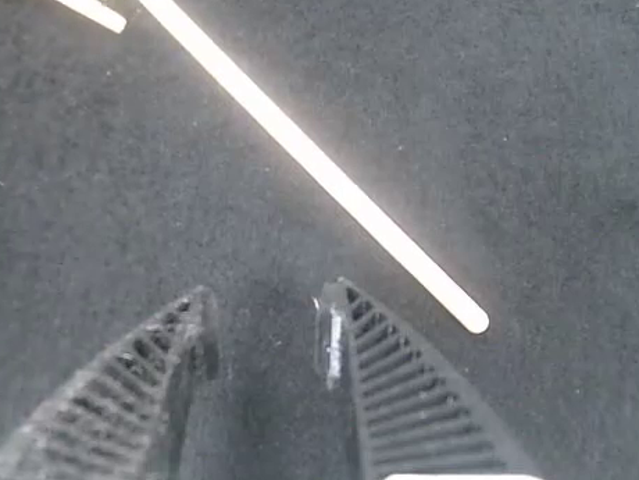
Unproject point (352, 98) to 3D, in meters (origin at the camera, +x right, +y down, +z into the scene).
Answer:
(0.009, -0.037, 0.166)

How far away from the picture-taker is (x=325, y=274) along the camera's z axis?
0.15 m

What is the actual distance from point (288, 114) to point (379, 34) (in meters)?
0.04

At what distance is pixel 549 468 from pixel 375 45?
11.6 cm

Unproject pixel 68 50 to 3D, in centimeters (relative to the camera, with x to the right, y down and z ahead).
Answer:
(-6.2, -4.6, 15.0)

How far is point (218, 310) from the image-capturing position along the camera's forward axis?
0.15 metres

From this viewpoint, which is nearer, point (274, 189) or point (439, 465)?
point (439, 465)

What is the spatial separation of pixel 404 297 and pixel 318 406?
0.03m

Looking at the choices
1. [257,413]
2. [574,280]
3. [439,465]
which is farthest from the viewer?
[574,280]

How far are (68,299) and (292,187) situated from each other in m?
0.06

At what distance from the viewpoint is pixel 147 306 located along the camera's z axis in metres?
0.14

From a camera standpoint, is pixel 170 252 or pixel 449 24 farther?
pixel 449 24

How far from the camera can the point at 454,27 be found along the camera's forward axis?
178 mm

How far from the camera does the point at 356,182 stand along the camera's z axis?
16.2 cm

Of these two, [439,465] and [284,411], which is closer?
[439,465]

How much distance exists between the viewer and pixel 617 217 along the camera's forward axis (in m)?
0.18

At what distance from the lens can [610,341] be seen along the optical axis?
6.73 inches

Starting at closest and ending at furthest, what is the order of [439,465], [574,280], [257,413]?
[439,465], [257,413], [574,280]

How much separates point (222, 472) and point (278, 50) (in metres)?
0.10

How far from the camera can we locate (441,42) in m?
0.18

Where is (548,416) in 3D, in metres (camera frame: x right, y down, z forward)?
(0.056, 0.044, 0.163)

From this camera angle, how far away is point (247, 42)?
162mm
